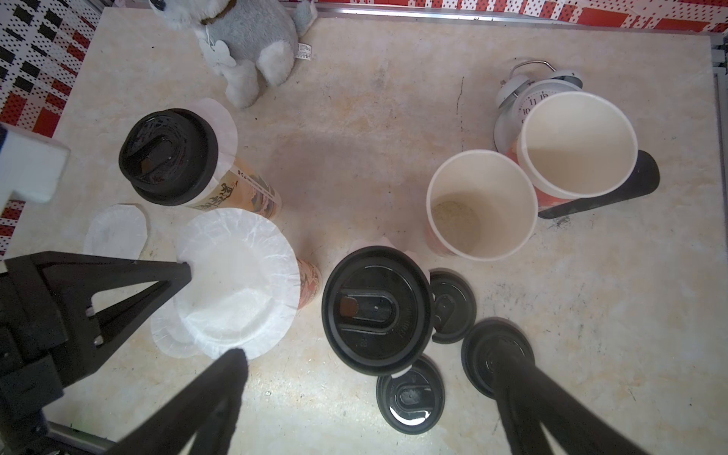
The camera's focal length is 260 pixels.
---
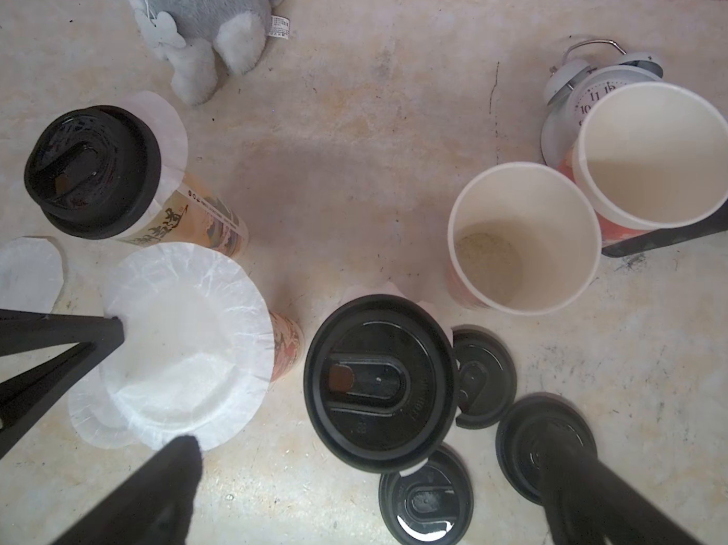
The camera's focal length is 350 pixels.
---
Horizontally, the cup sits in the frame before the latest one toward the right.
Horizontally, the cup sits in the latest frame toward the right.
